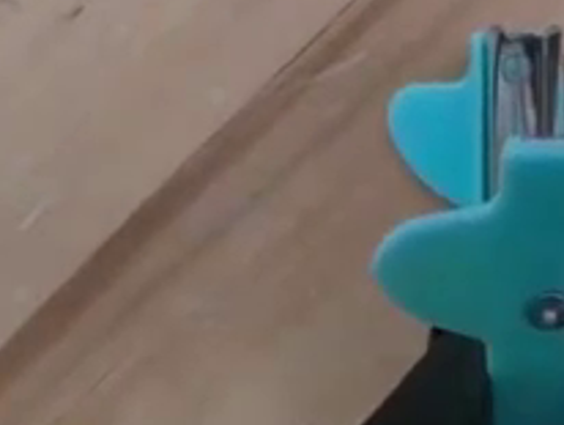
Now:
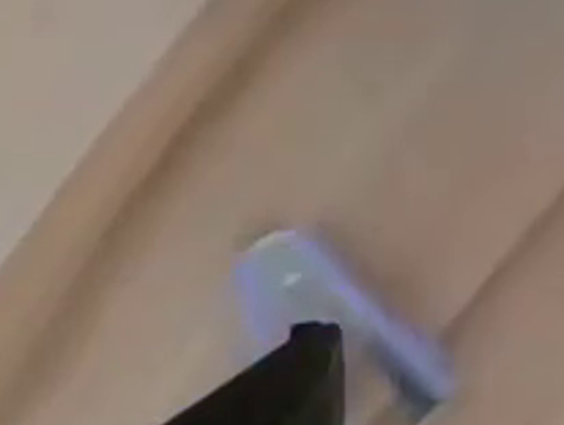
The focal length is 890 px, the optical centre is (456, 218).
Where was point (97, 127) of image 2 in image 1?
out of view
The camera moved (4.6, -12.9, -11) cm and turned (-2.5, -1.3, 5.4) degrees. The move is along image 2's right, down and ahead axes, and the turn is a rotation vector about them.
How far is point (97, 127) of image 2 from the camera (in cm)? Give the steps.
Match in image 1: out of view, so can't triangulate
Depth by eye ≈ 20.7 cm
